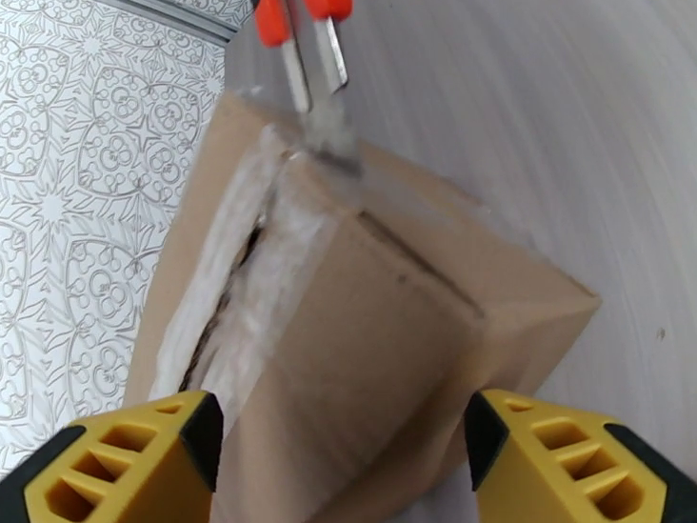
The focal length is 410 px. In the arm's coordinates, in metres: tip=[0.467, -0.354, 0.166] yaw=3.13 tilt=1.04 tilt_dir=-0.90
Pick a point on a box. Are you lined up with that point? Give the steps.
Box: pixel (364, 324)
Where the gripper would land if lowered straight down: (348, 417)
Offset right in the image ≈ 0.011 m
Offset up in the image ≈ 0.024 m
Image right, in the arm's axes = (cos(yaw), sin(yaw)) = (cos(3.13), sin(3.13)) = (-1.000, 0.012)
Image up, in the arm's axes = (-sin(yaw), cos(yaw)) = (-0.012, -1.000)
Move = offset right × image right + offset up × image up = 0.011 × (-1.000, 0.012) + 0.024 × (-0.012, -1.000) = (-0.011, -0.024) m
New position = tip + move = (0.467, -0.354) + (-0.011, -0.024) = (0.456, -0.378) m
Distance to move = √((-0.011)² + (-0.024)²) = 0.026 m
Lined up (within 0.02 m)? 0.026 ≥ 0.02, so no
